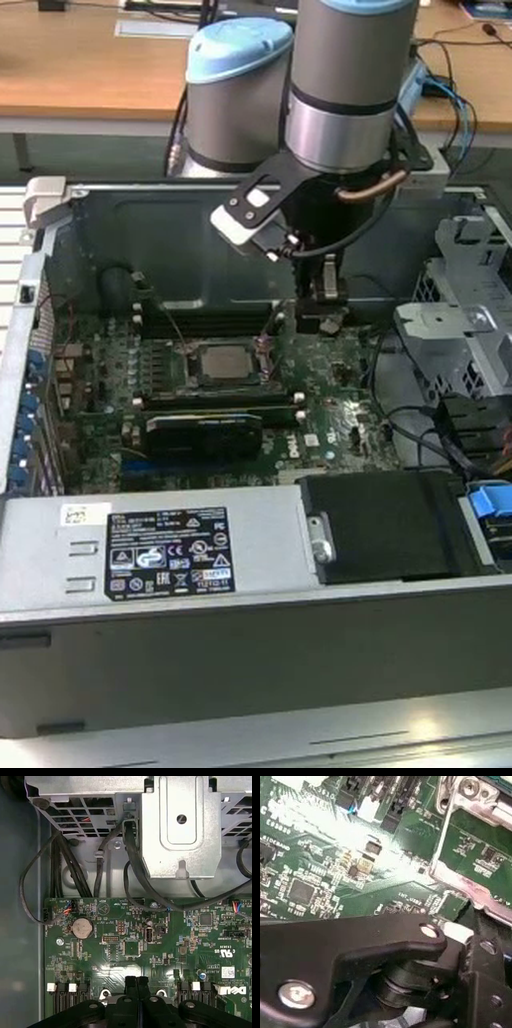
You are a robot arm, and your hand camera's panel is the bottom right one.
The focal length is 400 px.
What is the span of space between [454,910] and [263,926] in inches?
5.30

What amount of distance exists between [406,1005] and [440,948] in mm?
19

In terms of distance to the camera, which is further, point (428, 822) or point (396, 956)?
point (428, 822)

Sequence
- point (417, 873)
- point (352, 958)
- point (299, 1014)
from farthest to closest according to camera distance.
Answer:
point (417, 873)
point (352, 958)
point (299, 1014)

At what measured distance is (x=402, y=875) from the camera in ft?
0.662

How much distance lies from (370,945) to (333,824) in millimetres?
112

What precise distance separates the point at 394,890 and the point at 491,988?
11.8cm

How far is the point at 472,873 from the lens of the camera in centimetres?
19.6

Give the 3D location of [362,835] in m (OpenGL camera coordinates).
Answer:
(-0.010, 0.031, -0.196)

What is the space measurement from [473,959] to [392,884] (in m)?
0.096

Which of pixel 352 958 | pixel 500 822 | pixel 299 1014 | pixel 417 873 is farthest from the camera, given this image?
pixel 417 873

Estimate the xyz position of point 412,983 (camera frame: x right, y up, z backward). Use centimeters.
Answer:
(0.8, -2.4, -11.4)

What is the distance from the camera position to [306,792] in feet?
0.626

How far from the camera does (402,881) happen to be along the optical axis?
0.203m

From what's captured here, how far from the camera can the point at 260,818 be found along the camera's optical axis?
0.654 feet

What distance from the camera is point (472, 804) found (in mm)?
177

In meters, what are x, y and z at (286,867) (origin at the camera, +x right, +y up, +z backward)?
(-0.048, 0.016, -0.209)

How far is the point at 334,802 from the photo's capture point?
0.173m

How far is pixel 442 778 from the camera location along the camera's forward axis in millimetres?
177

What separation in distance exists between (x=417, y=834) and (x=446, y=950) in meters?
0.084

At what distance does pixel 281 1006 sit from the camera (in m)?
0.068

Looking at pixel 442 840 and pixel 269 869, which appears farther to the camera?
pixel 269 869

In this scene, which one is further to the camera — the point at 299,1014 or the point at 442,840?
the point at 442,840
